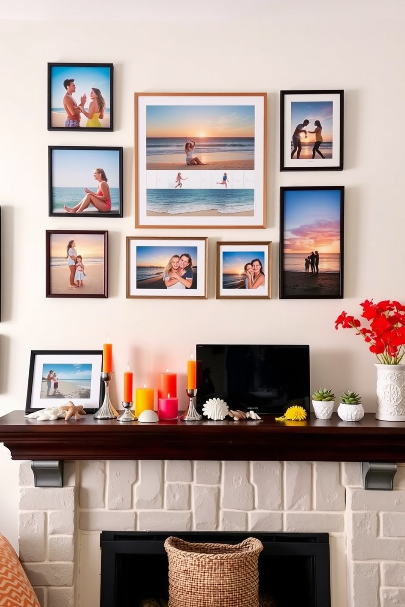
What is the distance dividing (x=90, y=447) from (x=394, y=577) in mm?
1189

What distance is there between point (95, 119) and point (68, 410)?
44.2 inches

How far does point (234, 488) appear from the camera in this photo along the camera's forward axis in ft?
6.08

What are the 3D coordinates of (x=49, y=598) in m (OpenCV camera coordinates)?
(-0.55, 1.07, 1.81)

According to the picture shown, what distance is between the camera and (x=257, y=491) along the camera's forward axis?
73.1 inches

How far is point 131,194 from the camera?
78.3 inches

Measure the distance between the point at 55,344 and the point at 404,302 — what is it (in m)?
1.38

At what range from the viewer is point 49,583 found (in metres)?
1.81

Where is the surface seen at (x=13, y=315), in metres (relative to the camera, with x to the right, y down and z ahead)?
(-0.75, 0.05, 1.99)

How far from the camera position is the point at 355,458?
1.76 meters

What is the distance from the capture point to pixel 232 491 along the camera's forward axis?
1.85 meters

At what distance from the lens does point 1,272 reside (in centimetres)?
198

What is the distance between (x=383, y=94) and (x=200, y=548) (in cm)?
185

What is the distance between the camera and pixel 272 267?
78.1 inches

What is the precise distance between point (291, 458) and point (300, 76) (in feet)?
4.80

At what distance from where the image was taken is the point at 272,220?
199 cm

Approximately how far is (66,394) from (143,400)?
33cm

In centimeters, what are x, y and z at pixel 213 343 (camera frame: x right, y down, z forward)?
(4, 16, 198)
